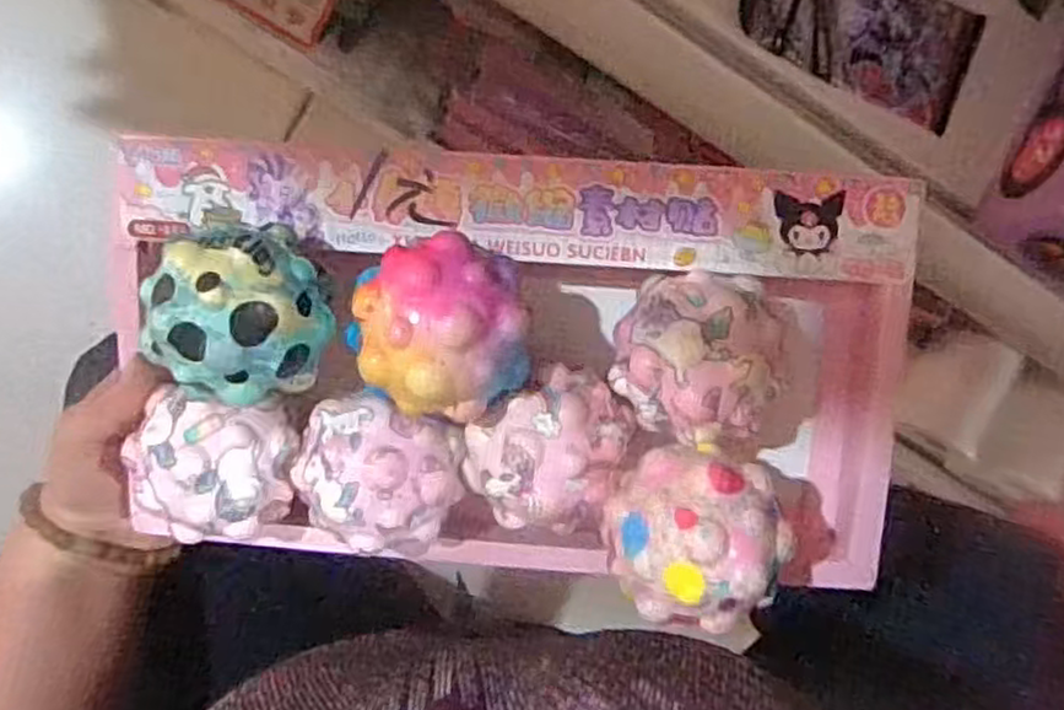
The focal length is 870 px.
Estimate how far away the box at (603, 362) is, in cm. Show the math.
Endpoints: (134, 352), (896, 397)
True size: about 28.3 cm
Size in pixels = sqrt((896 - 134)^2 + (397 - 352)^2) = 763 px
Distance from the camera = focal length * true size / size in pixels = 870 * 28.3 / 763 = 32.3 cm
